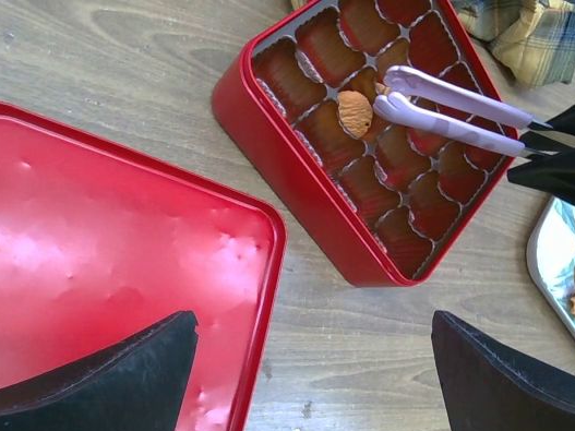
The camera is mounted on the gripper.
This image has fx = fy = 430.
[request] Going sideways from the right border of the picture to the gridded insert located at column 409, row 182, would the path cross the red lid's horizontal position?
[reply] no
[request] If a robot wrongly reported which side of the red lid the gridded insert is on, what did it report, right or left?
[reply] left
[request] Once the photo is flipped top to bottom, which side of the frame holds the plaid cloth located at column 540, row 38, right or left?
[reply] right
